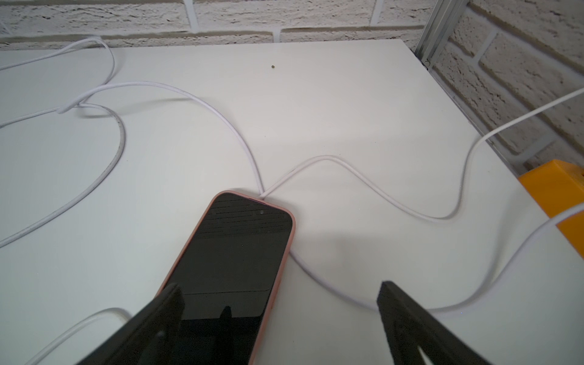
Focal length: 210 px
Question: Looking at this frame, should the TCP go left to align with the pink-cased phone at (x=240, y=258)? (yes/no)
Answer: Yes

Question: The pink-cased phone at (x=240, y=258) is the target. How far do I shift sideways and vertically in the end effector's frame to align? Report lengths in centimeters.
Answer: You'd move 3.2 cm left and 2.9 cm down.

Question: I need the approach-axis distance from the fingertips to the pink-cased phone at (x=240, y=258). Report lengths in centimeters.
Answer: Around 4.8 cm forward.

